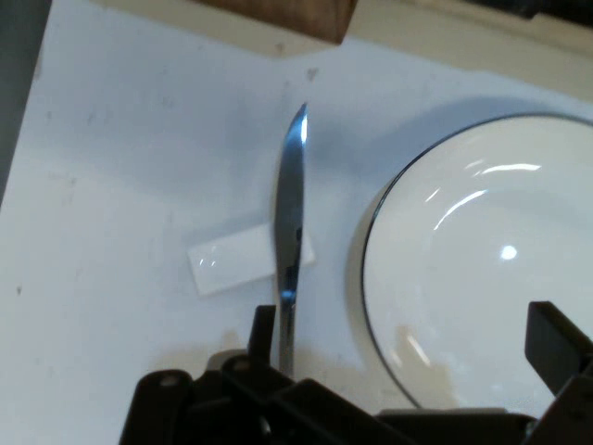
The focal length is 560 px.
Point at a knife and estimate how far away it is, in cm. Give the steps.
Position in the image: (291, 173)
Edges: (274, 239), (300, 240)
Apparent size = sqrt((300 - 274)^2 + (240 - 239)^2) = 26 px
Physical size: about 1.6 cm
Depth = focal length * physical size / apparent size = 560 * 1.6 / 26 = 34.5 cm
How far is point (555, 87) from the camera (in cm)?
33.9
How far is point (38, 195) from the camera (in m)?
0.363
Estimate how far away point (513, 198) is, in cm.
32.7
